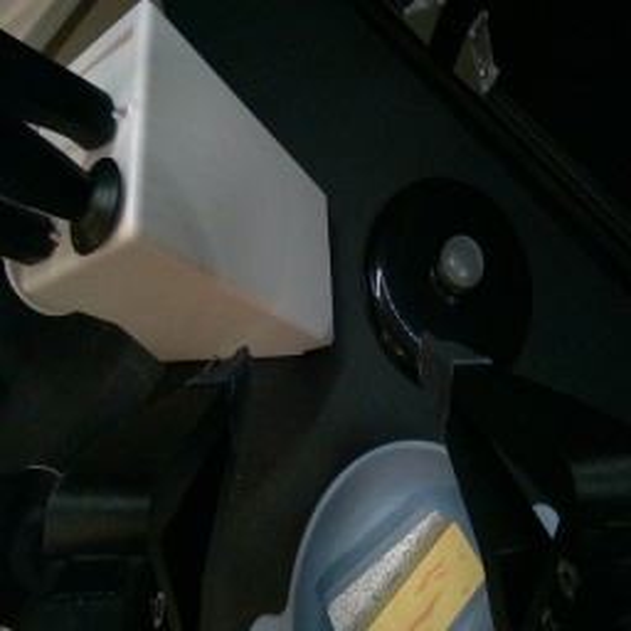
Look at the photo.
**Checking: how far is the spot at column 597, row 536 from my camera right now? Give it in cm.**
Approximately 7.0 centimeters.

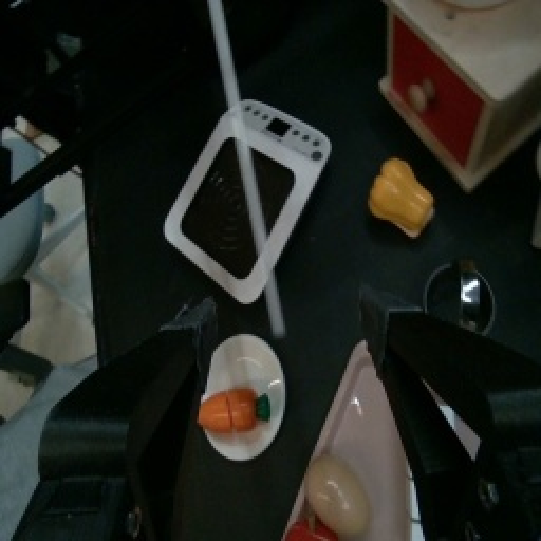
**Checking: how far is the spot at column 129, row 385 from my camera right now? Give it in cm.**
Approximately 8.2 centimeters.

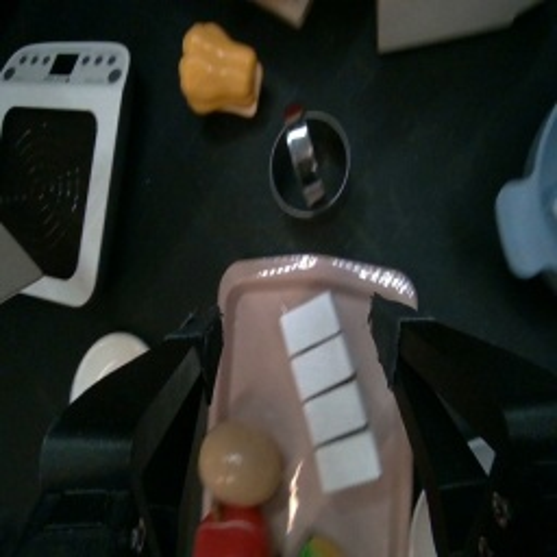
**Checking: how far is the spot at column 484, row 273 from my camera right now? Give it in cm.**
Approximately 21.5 centimeters.

